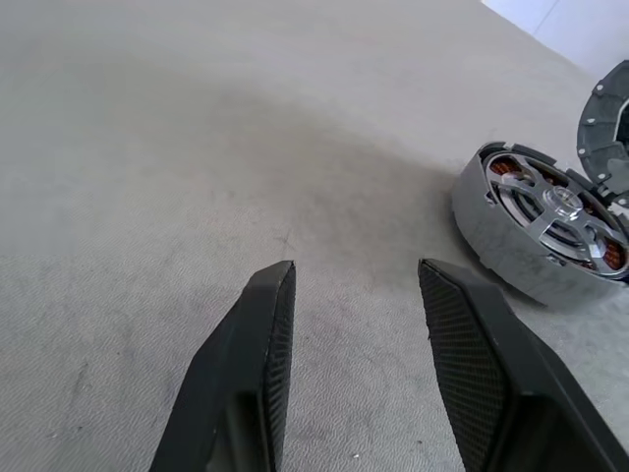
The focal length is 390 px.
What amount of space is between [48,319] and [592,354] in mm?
229

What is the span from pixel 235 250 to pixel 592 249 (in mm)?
164

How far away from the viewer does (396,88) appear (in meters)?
0.29

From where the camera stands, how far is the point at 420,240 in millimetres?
196

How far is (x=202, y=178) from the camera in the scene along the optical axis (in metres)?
0.17

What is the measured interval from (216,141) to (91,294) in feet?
0.32

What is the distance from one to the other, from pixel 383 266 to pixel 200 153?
10.0cm

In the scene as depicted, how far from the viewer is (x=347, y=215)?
0.19 meters

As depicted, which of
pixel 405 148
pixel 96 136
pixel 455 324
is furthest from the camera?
pixel 405 148

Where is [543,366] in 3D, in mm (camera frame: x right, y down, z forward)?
(37, 21, 62)

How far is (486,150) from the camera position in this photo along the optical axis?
0.21 meters

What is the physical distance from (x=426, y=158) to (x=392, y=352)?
13.8 centimetres

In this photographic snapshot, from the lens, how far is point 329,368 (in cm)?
13.3

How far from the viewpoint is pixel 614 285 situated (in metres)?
0.17

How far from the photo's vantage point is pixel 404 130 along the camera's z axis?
25.1 centimetres

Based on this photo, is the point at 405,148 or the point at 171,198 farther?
the point at 405,148

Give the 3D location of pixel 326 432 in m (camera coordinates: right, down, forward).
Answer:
(0.004, 0.060, 0.119)

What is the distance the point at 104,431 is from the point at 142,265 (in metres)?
0.06

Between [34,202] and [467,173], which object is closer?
[34,202]

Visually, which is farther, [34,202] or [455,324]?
[34,202]

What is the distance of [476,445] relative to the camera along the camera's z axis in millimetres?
69

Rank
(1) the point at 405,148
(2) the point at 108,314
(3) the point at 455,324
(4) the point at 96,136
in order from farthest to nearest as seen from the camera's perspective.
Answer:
1. (1) the point at 405,148
2. (4) the point at 96,136
3. (2) the point at 108,314
4. (3) the point at 455,324

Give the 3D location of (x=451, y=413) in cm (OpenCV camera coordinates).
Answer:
(2.9, 3.7, 8.1)
